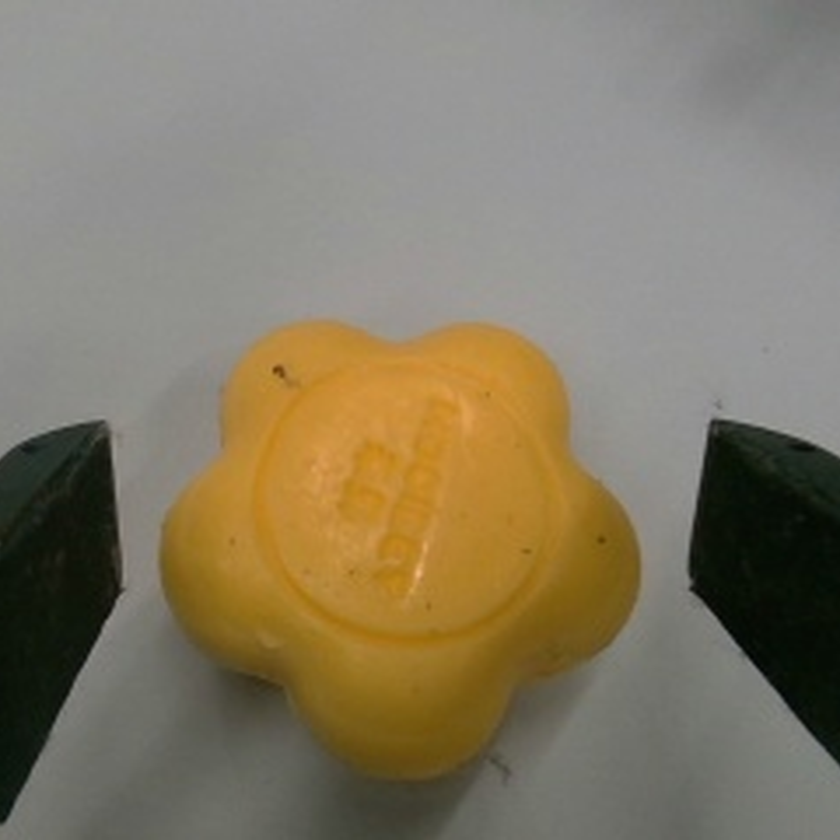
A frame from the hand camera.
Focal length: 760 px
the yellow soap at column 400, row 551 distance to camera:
9 centimeters.
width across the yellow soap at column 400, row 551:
6 centimeters.
